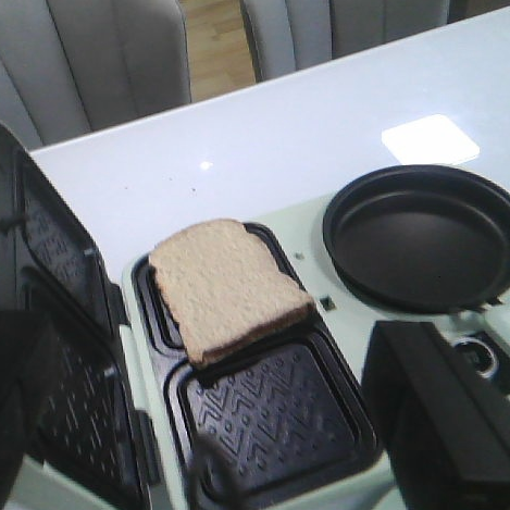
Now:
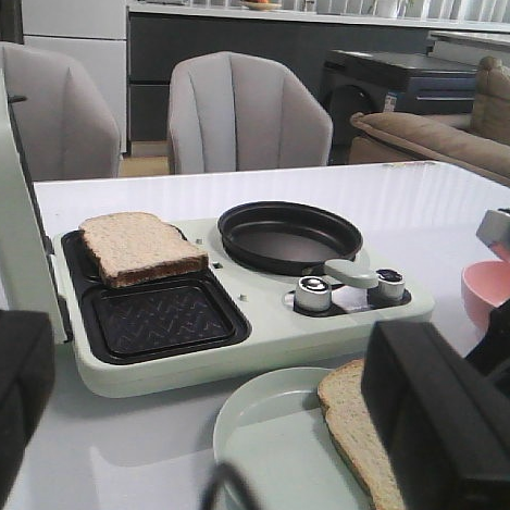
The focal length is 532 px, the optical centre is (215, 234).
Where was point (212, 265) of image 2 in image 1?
[321, 305]
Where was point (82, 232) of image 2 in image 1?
[152, 270]
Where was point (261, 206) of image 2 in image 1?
[379, 175]
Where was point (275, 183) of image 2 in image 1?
[387, 75]
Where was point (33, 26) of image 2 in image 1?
out of view
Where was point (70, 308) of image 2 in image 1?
[153, 414]
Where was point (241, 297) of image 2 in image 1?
hidden
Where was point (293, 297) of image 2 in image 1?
hidden
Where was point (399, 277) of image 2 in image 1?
out of view
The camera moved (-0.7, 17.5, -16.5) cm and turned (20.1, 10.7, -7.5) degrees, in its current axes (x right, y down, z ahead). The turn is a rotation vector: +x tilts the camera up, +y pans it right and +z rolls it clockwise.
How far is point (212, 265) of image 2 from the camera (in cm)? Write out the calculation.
Match in image 1: (321, 305)
Lens distortion: small
Corrected for the turn = (321, 305) rotated by (-20.1, -10.7, 7.5) degrees = (202, 518)
Parallax in y = 518 − 265 = 253 px
Pixels from centre = 518 − 234 = 284 px
Depth = (focal length × move down − pixels from centre × move ahead) / parallax = (532 × 17.5 − 284 × (-16.5)) / 253 = (9310 − (-4686)) / 253 = 13996 / 253 = 55.3 cm
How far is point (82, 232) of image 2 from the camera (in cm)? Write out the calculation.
Match in image 1: (152, 270)
Lens distortion: small
Corrected for the turn = (152, 270) rotated by (-20.1, -10.7, 7.5) degrees = (18, 459)
Parallax in y = 459 − 232 = 227 px
Pixels from centre = 459 − 234 = 225 px
Depth = (focal length × move down − pixels from centre × move ahead) / parallax = (532 × 17.5 − 225 × (-16.5)) / 227 = (9310 − (-3712.5)) / 227 = 13022.5 / 227 = 57.4 cm
